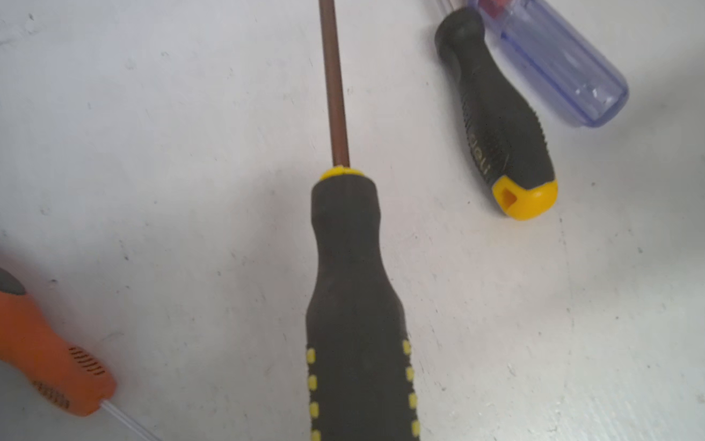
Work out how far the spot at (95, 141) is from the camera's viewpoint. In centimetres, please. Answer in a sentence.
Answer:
The z-distance from the camera to the spot at (95, 141) is 16.3 centimetres.
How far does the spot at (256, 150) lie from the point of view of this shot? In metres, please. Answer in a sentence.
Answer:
The spot at (256, 150) lies at roughly 0.165 metres from the camera.
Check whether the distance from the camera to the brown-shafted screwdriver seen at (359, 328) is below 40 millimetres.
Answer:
no
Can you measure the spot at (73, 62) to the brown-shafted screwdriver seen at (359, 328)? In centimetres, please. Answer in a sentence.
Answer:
The vector from the spot at (73, 62) to the brown-shafted screwdriver seen at (359, 328) has a length of 18.2 centimetres.
